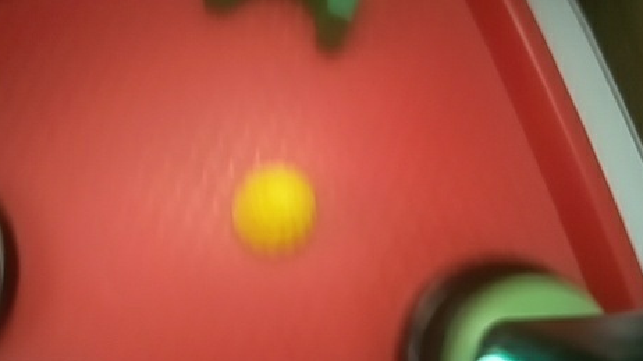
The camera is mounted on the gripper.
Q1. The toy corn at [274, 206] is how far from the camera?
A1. 16.1 cm

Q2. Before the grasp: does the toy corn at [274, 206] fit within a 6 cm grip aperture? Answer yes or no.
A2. yes

